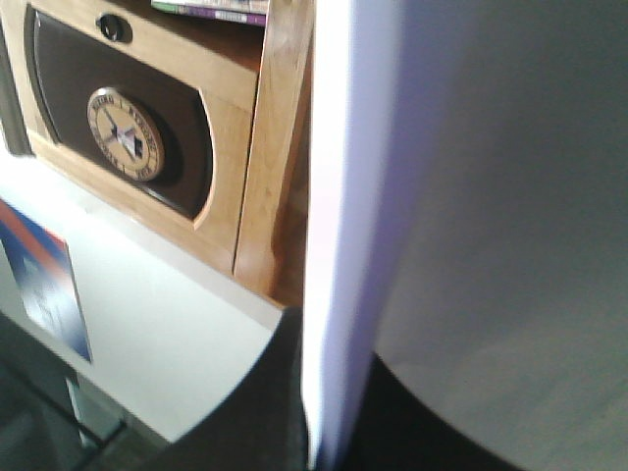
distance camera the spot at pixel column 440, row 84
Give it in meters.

About 0.38 m

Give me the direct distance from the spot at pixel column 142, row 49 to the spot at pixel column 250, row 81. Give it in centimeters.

About 19 cm

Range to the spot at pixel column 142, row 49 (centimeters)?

About 70 cm

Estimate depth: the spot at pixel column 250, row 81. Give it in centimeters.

About 64 cm

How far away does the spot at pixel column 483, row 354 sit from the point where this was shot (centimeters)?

About 60 cm

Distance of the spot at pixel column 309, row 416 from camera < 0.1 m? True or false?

True

